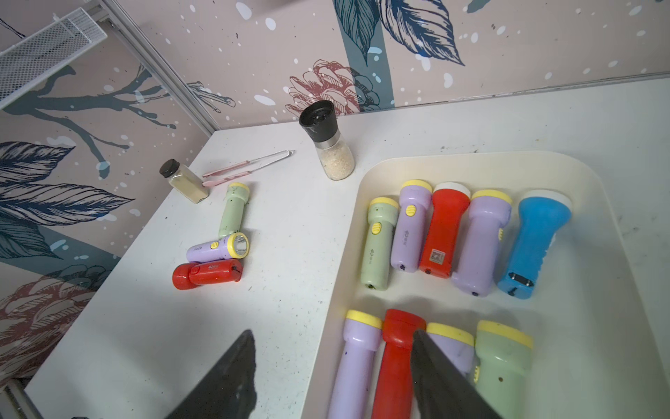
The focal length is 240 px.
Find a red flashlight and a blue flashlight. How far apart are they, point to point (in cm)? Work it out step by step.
Red flashlight: pixel (450, 195), depth ≈ 31.4 cm
Blue flashlight: pixel (545, 207), depth ≈ 26.2 cm
Difference across the image ≈ 8.2 cm
Depth difference = 31.4 − 26.2 = 5.2 cm
Distance = √(difference across the image² + depth difference²) = √(8.2² + 5.2²) = 9.7 cm
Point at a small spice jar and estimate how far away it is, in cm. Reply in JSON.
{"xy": [317, 117], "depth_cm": 39.1}
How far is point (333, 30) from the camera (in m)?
0.482
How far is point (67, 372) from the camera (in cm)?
44.9
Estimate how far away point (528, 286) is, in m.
0.237
